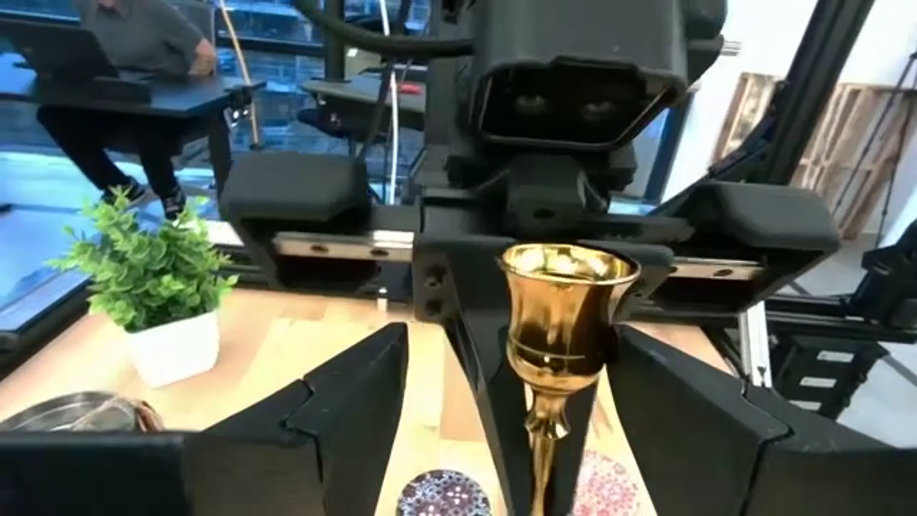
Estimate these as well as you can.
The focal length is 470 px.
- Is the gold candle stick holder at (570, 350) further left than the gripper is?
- No
